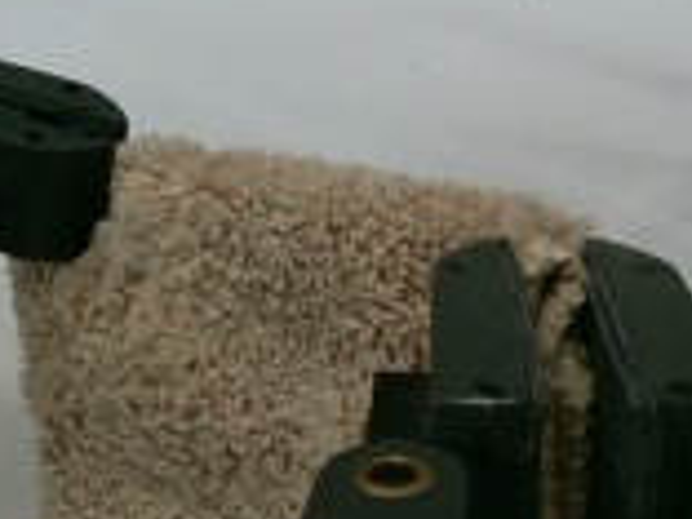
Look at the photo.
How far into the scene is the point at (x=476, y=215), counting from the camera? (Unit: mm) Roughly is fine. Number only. 112
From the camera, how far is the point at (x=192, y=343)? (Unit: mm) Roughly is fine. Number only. 156
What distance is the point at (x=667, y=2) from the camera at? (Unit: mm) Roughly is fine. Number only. 321
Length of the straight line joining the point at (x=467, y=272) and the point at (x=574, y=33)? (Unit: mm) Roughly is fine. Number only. 251
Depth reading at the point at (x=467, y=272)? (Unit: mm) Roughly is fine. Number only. 98
